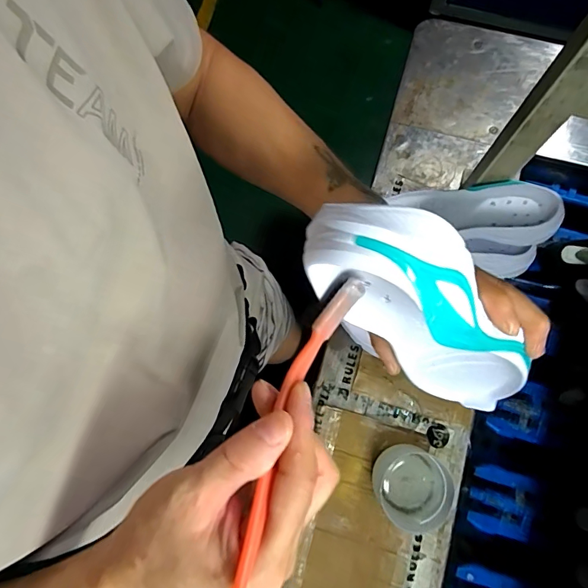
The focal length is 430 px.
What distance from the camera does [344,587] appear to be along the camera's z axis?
583mm

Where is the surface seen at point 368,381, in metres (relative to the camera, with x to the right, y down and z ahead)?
(0.111, 0.129, 0.643)

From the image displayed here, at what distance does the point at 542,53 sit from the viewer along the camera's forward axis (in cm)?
75.2

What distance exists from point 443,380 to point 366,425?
277mm

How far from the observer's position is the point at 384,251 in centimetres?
19.7

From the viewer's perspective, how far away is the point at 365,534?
0.598 metres

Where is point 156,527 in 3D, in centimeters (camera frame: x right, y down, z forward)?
(-6.5, 11.1, 21.1)

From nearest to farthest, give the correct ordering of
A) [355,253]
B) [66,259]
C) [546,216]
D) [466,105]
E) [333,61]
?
[355,253]
[66,259]
[546,216]
[466,105]
[333,61]

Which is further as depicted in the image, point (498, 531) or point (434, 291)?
point (498, 531)

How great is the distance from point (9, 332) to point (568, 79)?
19.68 inches

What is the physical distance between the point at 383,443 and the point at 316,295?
0.435 m

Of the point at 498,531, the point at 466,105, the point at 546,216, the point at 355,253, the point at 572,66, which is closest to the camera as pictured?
the point at 355,253

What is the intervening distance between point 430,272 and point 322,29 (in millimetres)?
1743

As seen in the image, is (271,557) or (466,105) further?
(466,105)

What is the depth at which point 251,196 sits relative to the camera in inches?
35.54

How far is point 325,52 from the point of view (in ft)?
5.373

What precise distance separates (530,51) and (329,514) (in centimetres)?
84.4

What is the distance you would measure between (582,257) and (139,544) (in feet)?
2.235

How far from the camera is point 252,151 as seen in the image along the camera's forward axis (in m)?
0.398

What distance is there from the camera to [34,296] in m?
0.220

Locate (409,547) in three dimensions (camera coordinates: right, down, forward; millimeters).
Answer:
(159, 346, 595)

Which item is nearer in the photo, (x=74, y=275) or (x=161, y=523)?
(x=161, y=523)

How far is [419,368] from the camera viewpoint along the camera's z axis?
35.3 centimetres
